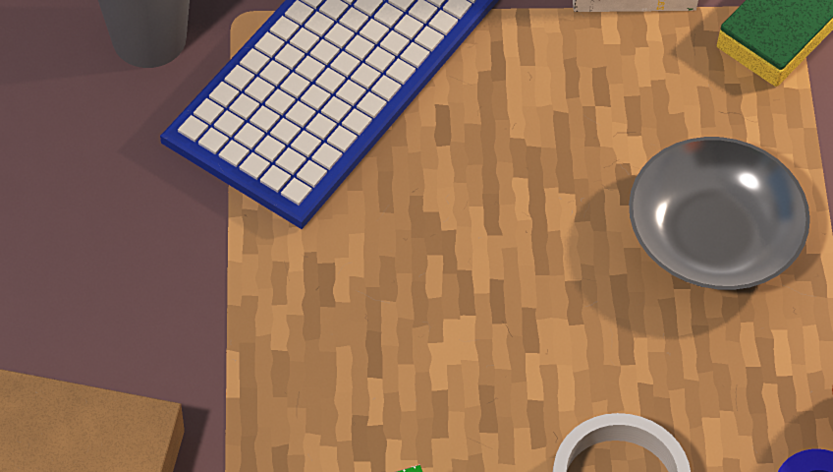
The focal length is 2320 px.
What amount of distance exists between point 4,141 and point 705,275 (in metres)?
0.528

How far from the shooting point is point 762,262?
1683 millimetres

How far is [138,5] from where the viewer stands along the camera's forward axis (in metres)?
1.688

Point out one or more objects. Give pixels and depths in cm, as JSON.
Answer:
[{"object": "bowl", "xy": [719, 212], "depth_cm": 170.9}]

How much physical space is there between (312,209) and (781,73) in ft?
1.225

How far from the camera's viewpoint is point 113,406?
1.569m

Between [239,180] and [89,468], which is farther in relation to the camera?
[239,180]

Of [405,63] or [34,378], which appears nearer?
[34,378]

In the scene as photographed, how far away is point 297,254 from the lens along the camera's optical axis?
5.528 ft

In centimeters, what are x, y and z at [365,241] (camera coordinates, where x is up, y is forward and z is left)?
(-0.4, 169.2, 3.7)

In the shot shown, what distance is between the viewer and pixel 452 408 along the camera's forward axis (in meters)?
1.622

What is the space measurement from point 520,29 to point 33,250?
16.25 inches

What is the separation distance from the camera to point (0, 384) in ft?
5.168

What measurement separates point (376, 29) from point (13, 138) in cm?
28.6

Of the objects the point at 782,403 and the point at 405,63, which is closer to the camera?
the point at 782,403

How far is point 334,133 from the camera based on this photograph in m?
1.721

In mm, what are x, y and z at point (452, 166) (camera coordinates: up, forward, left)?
(52, 1729, -27)

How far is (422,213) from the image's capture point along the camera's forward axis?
5.598ft
